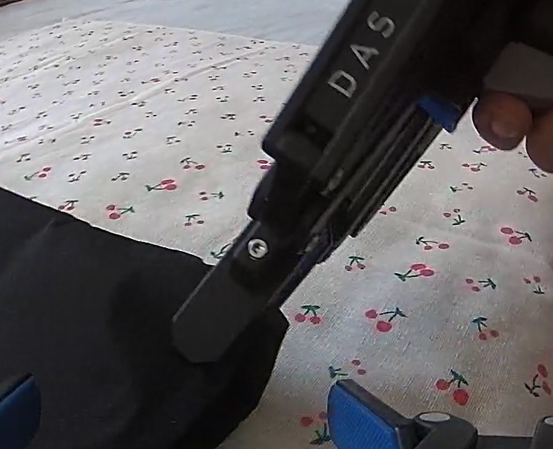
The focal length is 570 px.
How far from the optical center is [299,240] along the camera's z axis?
0.13 meters

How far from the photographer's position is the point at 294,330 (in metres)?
0.21

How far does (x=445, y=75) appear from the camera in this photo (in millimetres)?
127

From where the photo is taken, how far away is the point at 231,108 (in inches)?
16.37

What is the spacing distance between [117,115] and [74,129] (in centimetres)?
3.8

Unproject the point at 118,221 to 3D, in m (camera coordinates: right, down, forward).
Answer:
(-0.079, -0.002, 0.278)

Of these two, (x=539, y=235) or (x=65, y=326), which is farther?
(x=539, y=235)

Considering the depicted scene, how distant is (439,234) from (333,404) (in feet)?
0.50

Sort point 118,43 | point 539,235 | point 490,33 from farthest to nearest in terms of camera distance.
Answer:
point 118,43 → point 539,235 → point 490,33

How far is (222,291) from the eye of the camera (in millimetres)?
145

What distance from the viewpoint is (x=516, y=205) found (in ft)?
0.96

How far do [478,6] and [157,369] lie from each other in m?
0.13

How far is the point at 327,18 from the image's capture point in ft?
2.47

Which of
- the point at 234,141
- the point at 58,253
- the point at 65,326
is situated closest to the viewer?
the point at 65,326

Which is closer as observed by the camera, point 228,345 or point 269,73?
point 228,345

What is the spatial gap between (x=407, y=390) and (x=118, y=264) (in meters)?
0.12

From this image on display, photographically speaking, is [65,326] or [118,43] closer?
[65,326]

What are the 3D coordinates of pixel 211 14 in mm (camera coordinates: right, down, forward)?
(-87, -306, 780)

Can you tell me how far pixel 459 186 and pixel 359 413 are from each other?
8.53 inches

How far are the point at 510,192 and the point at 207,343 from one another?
21.9cm

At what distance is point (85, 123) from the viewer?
1.342ft

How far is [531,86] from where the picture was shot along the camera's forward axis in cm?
13.9

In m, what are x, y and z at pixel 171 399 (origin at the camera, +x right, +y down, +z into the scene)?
(-0.030, 0.051, 0.157)
